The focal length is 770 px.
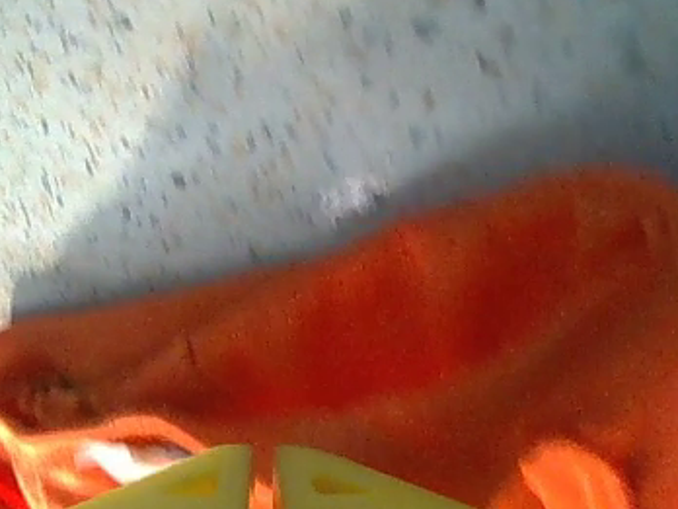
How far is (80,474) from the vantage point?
6.44 inches

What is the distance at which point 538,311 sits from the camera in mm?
123

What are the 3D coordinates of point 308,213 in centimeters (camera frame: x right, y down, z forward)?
(-0.6, -0.8, 15.3)

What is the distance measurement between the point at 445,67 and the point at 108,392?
10.6cm

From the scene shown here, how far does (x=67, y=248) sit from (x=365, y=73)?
112 mm

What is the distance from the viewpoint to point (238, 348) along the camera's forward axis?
14.7cm

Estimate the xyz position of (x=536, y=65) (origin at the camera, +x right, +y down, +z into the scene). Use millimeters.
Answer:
(29, -28, 116)

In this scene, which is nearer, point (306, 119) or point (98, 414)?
point (306, 119)

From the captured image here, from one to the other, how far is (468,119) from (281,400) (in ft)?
0.204

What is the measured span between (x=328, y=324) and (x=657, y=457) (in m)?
0.056

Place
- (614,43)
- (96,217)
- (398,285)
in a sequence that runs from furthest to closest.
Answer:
(96,217) > (398,285) > (614,43)

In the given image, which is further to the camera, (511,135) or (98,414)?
(98,414)

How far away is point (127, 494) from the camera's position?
7.7cm

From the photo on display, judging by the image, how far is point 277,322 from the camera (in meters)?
0.144

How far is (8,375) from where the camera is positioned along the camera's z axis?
0.213 metres

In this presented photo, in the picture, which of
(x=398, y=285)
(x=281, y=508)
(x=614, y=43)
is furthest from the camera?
(x=398, y=285)

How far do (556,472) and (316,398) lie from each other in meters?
0.044

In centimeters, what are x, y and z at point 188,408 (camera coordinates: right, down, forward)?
(-3.0, 3.1, 15.2)

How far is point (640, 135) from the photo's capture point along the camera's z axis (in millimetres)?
113

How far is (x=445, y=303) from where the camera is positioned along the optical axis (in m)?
0.128

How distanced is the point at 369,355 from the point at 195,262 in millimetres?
57

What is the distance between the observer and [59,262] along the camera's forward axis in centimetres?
21.0

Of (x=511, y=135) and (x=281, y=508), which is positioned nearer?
(x=281, y=508)
